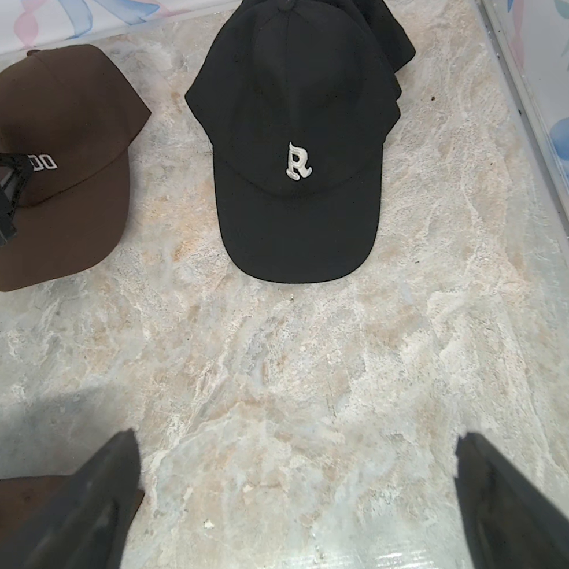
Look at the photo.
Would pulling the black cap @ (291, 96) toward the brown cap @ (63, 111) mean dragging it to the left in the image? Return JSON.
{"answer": "yes"}
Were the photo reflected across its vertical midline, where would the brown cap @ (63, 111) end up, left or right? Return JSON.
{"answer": "right"}
